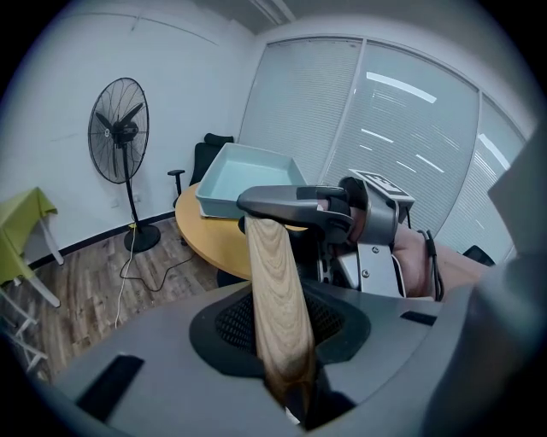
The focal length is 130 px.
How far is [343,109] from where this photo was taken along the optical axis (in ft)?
2.46

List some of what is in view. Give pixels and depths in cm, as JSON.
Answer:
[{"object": "wooden handle", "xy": [278, 306], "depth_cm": 8.1}]

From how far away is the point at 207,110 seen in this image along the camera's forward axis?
1.07m

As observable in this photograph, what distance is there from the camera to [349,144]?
2.698 ft

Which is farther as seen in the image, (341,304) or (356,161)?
(356,161)

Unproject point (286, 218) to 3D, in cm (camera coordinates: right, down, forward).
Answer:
(1.0, 0.1, 10.6)

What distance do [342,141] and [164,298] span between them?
1.78 metres

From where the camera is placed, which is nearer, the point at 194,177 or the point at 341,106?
the point at 341,106

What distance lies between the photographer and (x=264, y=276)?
0.10m

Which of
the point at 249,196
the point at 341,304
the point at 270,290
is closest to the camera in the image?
the point at 341,304

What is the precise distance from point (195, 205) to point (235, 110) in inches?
55.73

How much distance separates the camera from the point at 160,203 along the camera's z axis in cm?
120.1

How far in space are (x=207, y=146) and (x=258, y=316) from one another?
5.474 feet

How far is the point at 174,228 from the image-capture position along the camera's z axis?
126.2 cm

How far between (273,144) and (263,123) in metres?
0.27

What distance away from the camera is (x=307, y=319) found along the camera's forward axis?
76 millimetres

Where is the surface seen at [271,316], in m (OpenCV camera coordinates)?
(-0.002, 0.068, 0.076)

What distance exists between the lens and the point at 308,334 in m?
0.07
